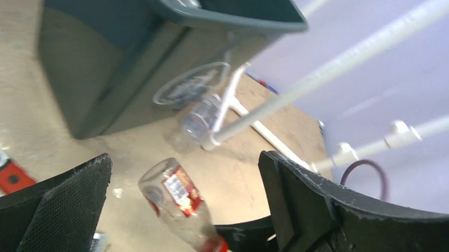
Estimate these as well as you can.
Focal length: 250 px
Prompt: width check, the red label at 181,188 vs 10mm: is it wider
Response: Yes

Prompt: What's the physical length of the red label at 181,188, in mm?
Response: Roughly 53mm

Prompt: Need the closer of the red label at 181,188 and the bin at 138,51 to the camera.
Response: The bin

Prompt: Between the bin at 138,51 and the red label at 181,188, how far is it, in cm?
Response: Roughly 16.2cm

